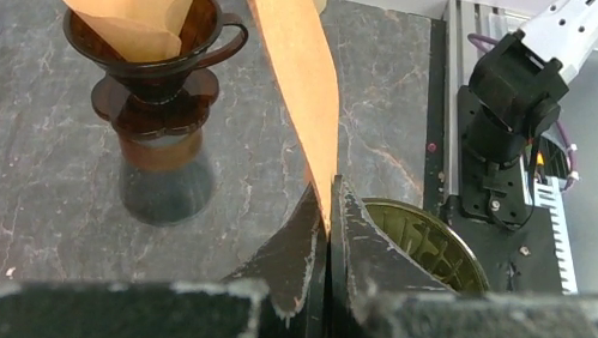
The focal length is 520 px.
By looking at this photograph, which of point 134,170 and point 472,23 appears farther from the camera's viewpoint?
point 472,23

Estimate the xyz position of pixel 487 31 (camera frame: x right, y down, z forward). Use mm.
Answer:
(279, -203, 735)

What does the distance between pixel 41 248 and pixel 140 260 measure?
8.7 cm

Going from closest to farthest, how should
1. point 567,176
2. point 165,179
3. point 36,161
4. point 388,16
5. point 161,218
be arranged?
point 165,179, point 161,218, point 36,161, point 567,176, point 388,16

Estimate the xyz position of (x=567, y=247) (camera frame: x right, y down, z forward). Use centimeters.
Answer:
(27.8, 8.2, 52.3)

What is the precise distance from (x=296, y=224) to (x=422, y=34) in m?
0.675

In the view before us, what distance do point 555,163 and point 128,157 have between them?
1.524 ft

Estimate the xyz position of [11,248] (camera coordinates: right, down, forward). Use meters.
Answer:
(-0.250, 0.068, 0.476)

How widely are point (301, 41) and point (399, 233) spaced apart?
203 millimetres

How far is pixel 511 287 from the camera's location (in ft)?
1.607

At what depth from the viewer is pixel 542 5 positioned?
29.77 inches

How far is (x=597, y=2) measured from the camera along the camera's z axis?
17.11 inches

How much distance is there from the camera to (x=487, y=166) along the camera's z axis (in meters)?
0.566

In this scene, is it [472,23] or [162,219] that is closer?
[162,219]

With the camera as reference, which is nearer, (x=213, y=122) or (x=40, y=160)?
(x=40, y=160)

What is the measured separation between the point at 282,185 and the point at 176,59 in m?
0.226

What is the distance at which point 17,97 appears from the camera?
1.906 feet

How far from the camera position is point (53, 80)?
60.1 centimetres

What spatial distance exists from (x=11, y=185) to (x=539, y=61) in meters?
0.515

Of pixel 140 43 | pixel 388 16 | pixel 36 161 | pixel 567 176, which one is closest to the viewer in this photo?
pixel 140 43

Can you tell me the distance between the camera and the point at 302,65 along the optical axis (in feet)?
0.347

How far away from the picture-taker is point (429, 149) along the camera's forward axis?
0.597m

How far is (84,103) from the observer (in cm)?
58.4
